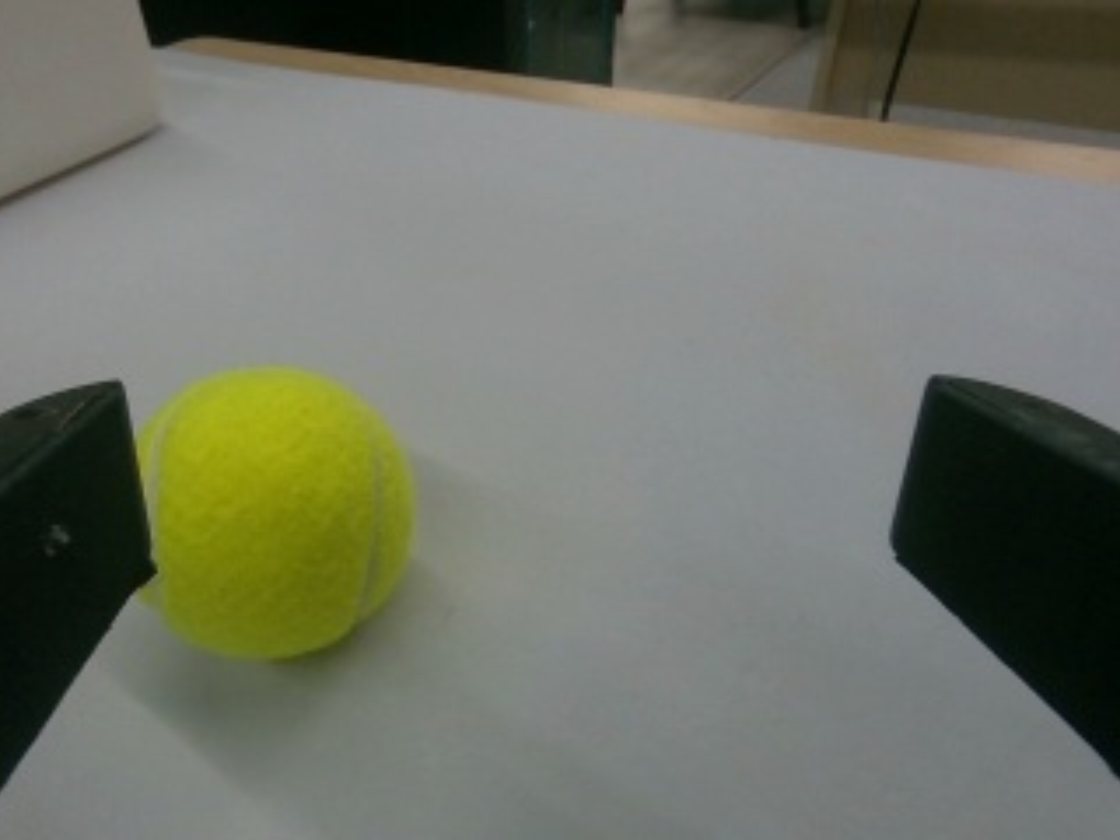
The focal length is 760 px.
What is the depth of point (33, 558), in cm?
7.0
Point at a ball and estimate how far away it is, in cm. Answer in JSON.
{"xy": [274, 512], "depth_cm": 14.7}
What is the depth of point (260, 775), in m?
0.16
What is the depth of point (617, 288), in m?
0.30
